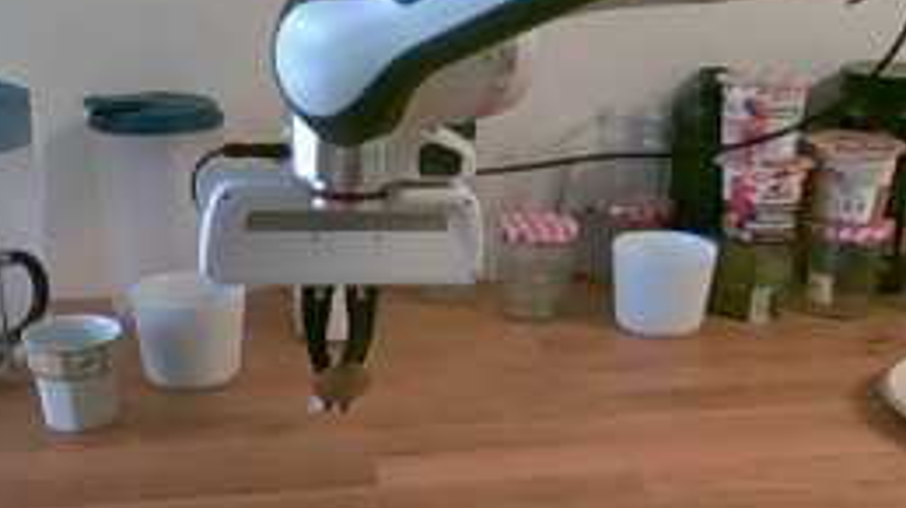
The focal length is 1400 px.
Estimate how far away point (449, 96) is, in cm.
83.2
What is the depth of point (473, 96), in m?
0.85
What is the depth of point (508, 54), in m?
0.85
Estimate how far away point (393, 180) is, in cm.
94.6
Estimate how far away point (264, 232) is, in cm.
96.8
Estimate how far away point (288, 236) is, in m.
0.97
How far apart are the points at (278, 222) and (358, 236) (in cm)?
5.7
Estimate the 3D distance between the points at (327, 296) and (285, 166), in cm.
9.9
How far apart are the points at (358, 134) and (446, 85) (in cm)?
6.3
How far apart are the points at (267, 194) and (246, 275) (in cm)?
5.9
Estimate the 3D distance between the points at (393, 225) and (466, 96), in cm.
15.5
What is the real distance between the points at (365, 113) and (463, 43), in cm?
7.6
